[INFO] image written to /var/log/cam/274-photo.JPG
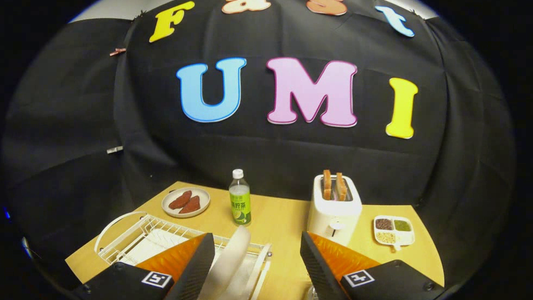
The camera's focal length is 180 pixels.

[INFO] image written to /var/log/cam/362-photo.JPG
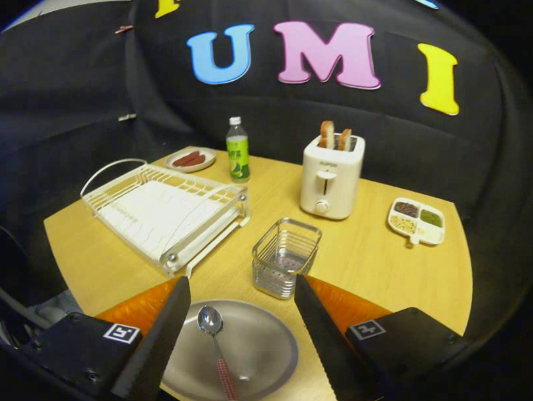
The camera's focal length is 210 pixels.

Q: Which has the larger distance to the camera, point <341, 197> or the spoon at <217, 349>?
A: point <341, 197>
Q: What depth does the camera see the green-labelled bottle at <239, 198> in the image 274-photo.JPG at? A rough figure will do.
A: roughly 475mm
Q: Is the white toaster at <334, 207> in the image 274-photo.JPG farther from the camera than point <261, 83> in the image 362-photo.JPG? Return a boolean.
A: false
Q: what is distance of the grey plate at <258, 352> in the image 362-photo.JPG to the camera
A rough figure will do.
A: roughly 220mm
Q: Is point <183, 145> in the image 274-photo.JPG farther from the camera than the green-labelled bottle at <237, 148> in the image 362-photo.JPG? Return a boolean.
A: true
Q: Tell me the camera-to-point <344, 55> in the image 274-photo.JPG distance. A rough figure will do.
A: roughly 562mm
